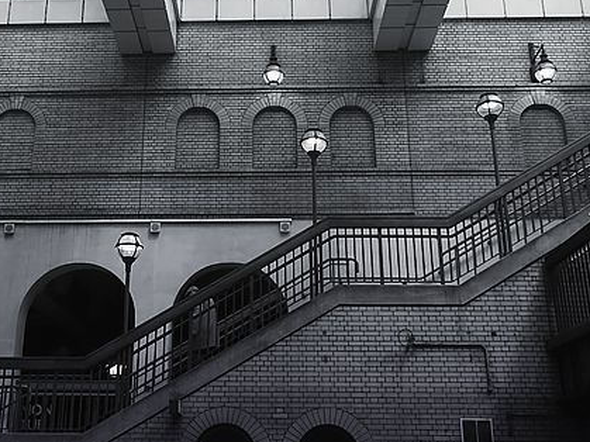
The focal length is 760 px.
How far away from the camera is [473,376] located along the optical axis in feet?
35.3

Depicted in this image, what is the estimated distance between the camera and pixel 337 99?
1722 cm

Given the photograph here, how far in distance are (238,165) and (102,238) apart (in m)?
3.31

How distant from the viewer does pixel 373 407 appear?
10702 millimetres

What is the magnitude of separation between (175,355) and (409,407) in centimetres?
345

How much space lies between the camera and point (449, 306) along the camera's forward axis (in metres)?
11.0

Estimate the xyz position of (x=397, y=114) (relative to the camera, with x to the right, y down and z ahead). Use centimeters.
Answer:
(231, -240, 1706)

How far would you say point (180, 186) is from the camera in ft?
53.9

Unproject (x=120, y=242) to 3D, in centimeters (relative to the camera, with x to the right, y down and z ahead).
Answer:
(-285, 35, 1243)

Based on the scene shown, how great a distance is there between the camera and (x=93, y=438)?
1041cm

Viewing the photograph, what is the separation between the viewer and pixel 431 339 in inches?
430

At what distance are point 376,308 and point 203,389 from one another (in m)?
2.70

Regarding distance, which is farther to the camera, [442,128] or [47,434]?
[442,128]

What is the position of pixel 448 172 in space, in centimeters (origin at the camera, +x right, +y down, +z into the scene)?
(334, -107, 1662)

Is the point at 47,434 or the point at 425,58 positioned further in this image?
the point at 425,58

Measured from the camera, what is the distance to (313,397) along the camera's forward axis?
10.7 m

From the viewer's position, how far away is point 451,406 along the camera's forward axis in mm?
10689

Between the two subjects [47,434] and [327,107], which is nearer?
[47,434]

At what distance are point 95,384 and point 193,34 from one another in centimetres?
966

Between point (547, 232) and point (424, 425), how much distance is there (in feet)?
10.7

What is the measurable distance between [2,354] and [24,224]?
272 centimetres
